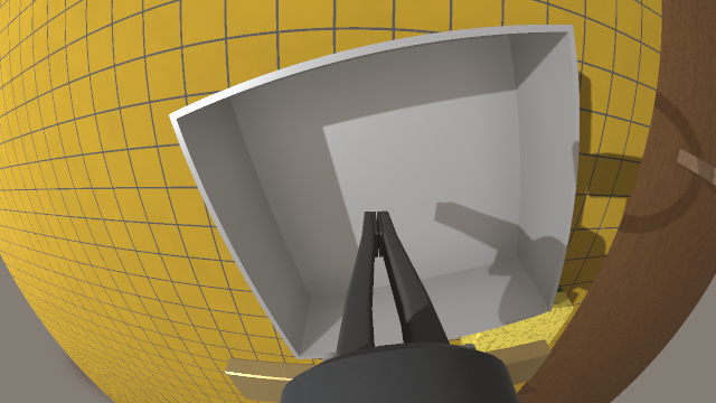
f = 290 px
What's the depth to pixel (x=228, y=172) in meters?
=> 0.162 m from the camera.
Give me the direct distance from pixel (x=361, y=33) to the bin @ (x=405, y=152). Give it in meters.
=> It comes to 0.083 m.
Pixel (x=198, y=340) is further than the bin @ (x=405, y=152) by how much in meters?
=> Estimated 0.116 m.
